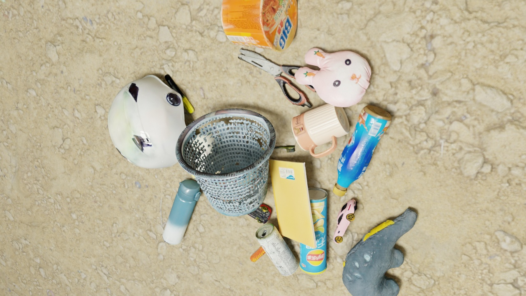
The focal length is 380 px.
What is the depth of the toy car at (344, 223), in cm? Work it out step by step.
Opposite edges: (355, 199), (333, 240)
Physical size parallel to the image plane ≈ 11.2 cm
Apparent size = √((355 - 333)² + (240 - 199)²) = 47 px
Depth = focal length × physical size / apparent size = 380 × 11.2 / 47 = 90.6 cm
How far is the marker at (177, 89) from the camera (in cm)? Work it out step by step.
Opposite edges: (166, 74), (193, 112)
Physical size parallel to the image plane ≈ 12.6 cm
Apparent size = √((193 - 166)² + (112 - 74)²) = 47 px
Depth = focal length × physical size / apparent size = 380 × 12.6 / 47 = 101.9 cm
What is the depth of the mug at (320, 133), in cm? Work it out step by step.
Opposite edges: (296, 141), (348, 119)
Physical size parallel to the image plane ≈ 12.4 cm
Apparent size = √((348 - 296)² + (141 - 119)²) = 56 px
Depth = focal length × physical size / apparent size = 380 × 12.4 / 56 = 84.1 cm
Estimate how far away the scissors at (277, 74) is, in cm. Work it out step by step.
Opposite edges: (240, 48), (310, 107)
Physical size parallel to the image plane ≈ 21.4 cm
Apparent size = √((310 - 240)² + (107 - 48)²) = 92 px
Depth = focal length × physical size / apparent size = 380 × 21.4 / 92 = 88.4 cm
